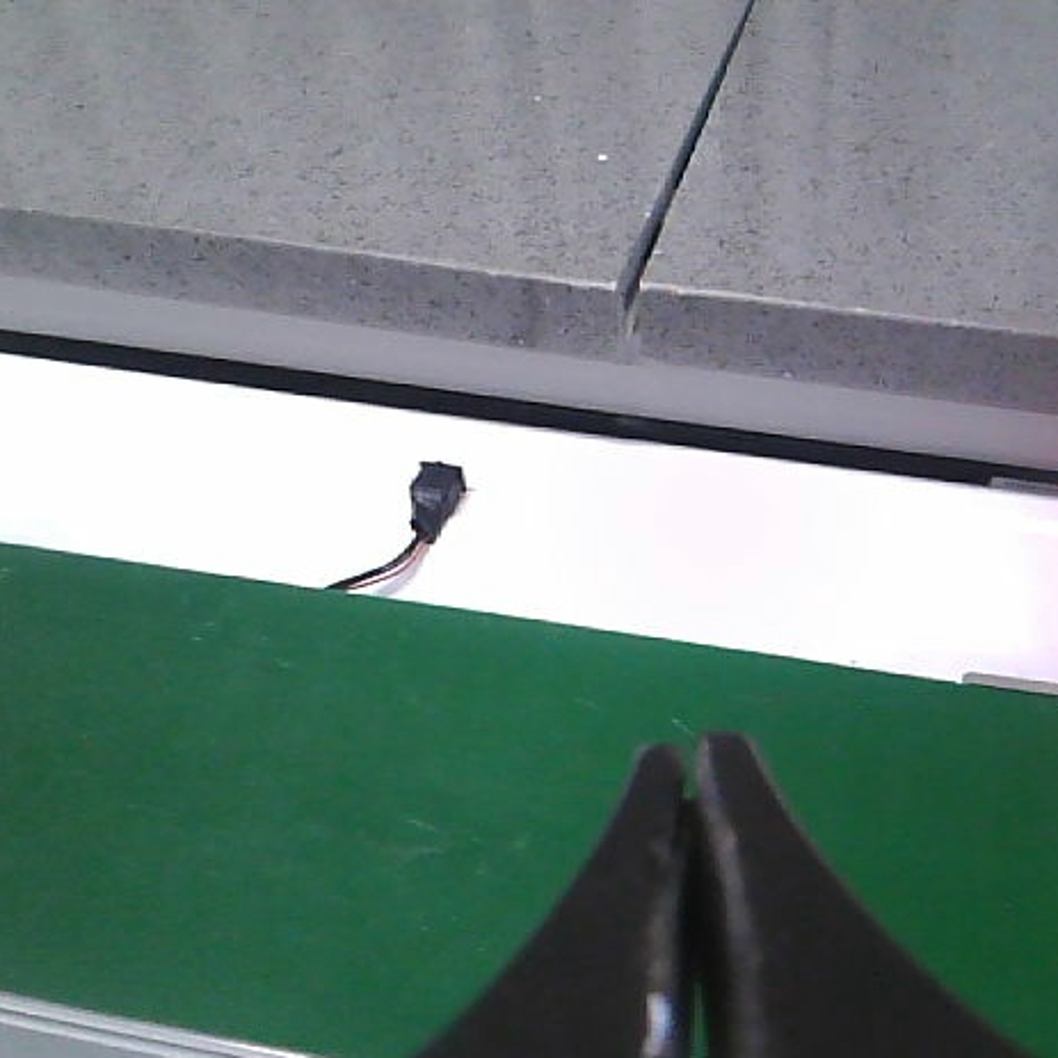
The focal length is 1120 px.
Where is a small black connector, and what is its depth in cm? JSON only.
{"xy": [439, 490], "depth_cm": 51.2}
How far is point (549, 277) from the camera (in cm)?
48.7
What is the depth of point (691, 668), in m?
0.372
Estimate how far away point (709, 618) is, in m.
0.478
